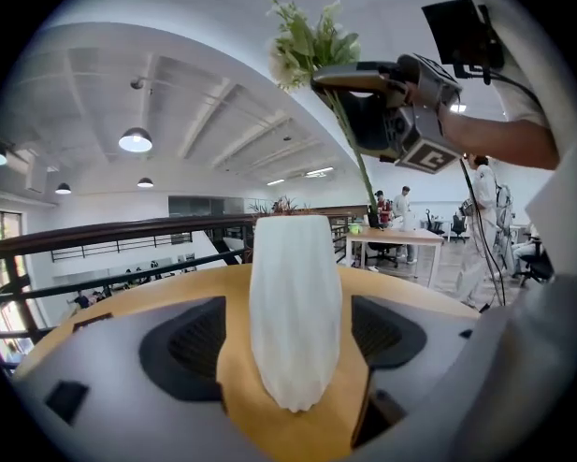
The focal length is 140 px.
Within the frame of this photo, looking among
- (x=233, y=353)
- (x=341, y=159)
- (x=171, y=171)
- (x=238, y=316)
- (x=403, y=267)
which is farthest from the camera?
(x=171, y=171)

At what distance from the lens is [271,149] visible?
4.501 meters

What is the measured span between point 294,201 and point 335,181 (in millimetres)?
1971

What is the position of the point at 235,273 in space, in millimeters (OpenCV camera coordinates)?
(-210, 168, 525)

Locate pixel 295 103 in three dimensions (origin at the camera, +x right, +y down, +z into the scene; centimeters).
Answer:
(7.3, -129.3, 113.7)

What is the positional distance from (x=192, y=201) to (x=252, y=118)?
4153mm

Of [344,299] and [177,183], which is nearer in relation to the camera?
[344,299]

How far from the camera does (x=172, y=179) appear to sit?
4339 millimetres

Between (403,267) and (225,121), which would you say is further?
(225,121)

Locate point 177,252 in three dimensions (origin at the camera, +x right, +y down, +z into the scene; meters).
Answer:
(-4.440, 0.877, 4.766)

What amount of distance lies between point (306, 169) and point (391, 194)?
3.570 metres

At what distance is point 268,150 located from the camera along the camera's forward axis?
179.70 inches

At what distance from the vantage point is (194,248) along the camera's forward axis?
500.5 centimetres

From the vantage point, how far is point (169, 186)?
4294 millimetres

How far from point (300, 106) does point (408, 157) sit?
5.309 ft

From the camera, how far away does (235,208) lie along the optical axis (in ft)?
20.260

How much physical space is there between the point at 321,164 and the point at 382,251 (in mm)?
4224

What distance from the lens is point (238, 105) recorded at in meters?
2.410

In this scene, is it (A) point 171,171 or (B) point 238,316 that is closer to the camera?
(B) point 238,316

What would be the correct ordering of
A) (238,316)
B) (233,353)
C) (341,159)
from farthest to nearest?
1. (341,159)
2. (238,316)
3. (233,353)

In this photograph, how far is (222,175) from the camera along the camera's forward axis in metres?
5.915

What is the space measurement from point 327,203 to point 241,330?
5.971m

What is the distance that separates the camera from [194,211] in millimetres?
5329
